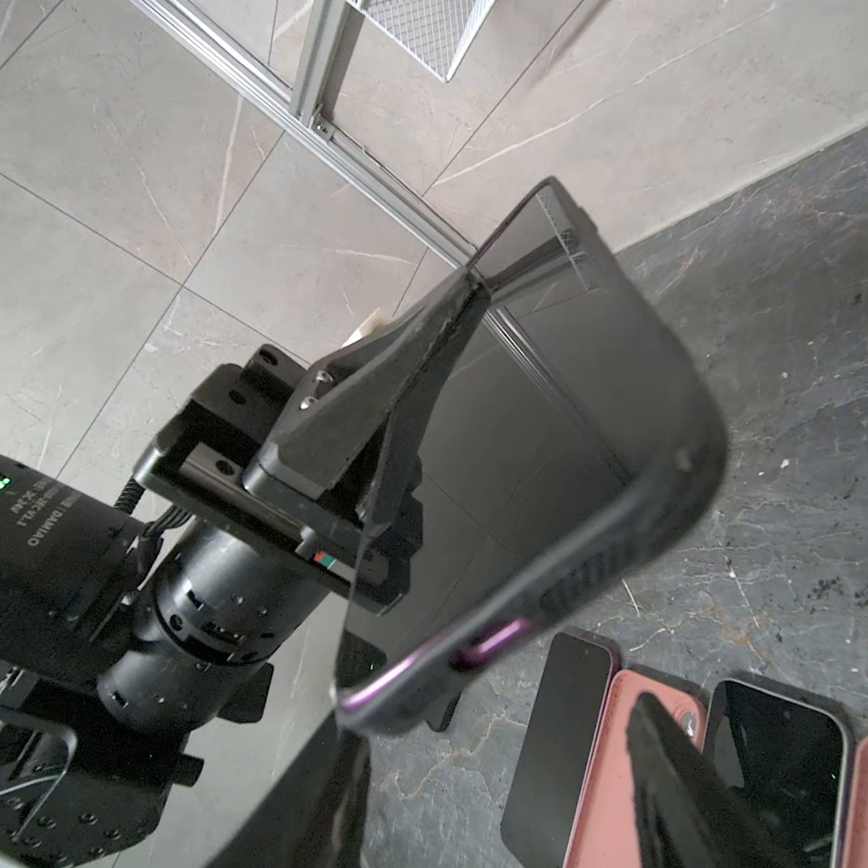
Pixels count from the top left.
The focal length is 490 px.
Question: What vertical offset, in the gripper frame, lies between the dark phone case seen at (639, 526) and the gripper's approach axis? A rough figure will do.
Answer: Up: 2 in

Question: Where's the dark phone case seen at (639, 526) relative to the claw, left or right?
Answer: Right

